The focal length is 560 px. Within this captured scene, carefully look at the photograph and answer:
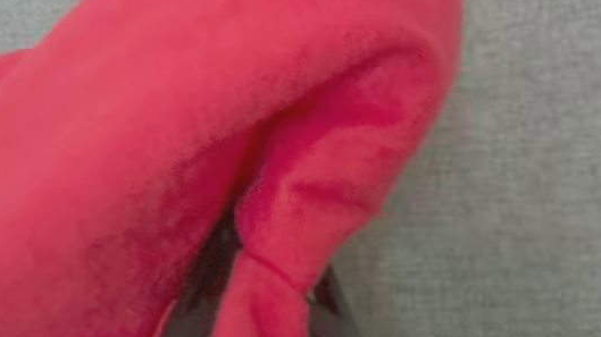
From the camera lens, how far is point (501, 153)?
0.385ft

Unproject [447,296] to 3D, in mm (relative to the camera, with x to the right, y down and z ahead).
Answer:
(28, 25, 112)

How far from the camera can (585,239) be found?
0.109m

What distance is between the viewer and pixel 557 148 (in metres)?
0.115

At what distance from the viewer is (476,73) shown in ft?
0.406

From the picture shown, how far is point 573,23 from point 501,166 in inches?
1.40

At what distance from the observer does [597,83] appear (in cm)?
11.6

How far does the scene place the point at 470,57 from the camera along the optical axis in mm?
125

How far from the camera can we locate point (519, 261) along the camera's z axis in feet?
0.363

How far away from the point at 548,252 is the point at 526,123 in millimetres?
27

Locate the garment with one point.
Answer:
(89,194)

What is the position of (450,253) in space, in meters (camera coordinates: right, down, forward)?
(0.030, 0.017, 0.115)

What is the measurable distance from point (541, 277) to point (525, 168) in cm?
2.2

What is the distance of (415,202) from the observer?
119 millimetres

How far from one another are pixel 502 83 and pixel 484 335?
0.171 ft
